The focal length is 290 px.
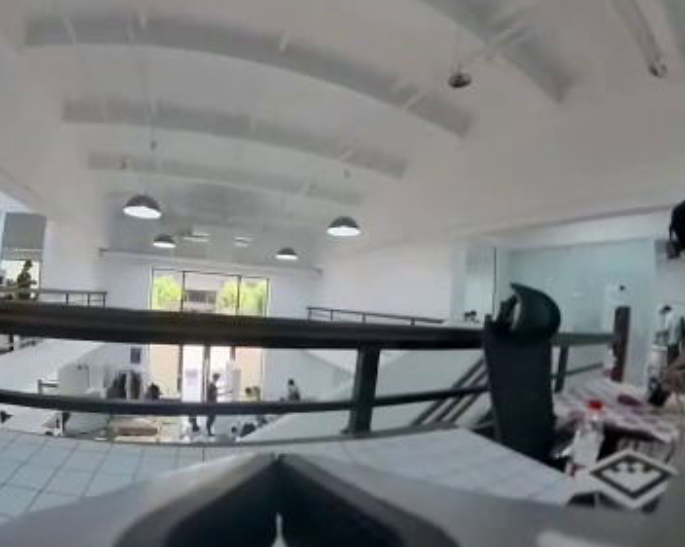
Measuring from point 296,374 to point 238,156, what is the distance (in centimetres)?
394.8

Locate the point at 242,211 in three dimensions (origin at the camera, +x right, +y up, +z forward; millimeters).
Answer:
(-1902, 1256, 5476)

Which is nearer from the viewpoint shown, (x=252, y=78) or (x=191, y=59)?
(x=191, y=59)

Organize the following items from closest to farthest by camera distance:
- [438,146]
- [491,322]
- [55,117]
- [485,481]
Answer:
[485,481], [491,322], [55,117], [438,146]

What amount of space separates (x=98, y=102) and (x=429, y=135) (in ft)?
14.786

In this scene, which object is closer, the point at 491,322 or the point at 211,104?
the point at 491,322

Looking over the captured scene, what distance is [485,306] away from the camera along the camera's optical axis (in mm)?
5098

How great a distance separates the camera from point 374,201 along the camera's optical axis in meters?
5.626

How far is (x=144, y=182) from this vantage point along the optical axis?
4.313m

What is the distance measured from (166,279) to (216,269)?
102.7cm

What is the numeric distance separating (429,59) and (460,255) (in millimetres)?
2876

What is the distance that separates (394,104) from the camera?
347.2cm

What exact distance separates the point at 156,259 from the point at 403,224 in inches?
181.62

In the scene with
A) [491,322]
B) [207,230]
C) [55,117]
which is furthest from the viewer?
[207,230]

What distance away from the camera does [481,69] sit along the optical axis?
290.4 centimetres

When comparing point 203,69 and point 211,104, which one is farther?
point 211,104

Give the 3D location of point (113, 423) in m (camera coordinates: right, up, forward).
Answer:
(-3.197, -2.137, 3.019)

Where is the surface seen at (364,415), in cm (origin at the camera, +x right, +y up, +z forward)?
(7.8, -40.8, 80.6)

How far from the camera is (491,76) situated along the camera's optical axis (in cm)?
299.0

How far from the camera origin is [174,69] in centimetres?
264.6

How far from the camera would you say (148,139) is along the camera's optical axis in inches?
138.48

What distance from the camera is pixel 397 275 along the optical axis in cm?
525.1

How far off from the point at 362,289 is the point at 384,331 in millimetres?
4805
